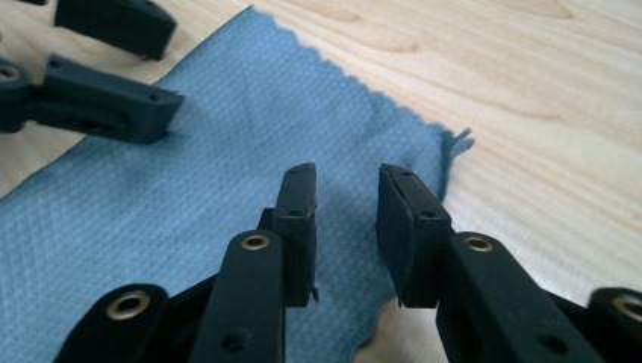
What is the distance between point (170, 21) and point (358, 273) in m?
0.130

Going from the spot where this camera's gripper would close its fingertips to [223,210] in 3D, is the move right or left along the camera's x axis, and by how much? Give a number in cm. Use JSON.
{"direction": "left", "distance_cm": 4.3}

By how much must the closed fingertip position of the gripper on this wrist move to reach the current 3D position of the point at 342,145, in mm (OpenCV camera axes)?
(0, -20, 15)

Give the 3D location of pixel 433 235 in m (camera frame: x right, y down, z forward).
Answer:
(0.025, 0.012, 0.071)

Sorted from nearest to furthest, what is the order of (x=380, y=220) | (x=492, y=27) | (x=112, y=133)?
(x=380, y=220) → (x=112, y=133) → (x=492, y=27)

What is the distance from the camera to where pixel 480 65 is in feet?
0.469

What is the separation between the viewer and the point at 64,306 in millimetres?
104

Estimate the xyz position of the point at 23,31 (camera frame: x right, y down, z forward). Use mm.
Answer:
(-151, -76, 166)

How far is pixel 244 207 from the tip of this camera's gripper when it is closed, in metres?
0.036

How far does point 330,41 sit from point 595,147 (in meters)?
0.116

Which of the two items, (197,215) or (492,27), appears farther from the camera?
(492,27)

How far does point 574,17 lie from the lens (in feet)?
0.507

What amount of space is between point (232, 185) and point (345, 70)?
0.071m

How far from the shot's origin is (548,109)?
0.131 meters

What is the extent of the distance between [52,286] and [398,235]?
4.41 inches

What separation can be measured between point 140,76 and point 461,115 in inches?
5.57

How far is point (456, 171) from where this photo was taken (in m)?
0.120

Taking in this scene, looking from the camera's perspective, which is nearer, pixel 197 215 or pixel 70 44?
pixel 197 215

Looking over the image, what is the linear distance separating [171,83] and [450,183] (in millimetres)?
124

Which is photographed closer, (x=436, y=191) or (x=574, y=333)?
(x=574, y=333)

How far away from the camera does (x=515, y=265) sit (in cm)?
6.2

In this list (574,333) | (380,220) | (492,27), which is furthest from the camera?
(492,27)

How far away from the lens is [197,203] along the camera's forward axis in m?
0.119

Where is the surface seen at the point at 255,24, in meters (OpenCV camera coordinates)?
(-0.032, -0.076, 0.160)

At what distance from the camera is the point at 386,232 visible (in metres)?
0.088

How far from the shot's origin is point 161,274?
107mm

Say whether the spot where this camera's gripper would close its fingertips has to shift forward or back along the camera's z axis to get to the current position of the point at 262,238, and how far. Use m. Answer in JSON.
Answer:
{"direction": "back", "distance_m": 0.042}
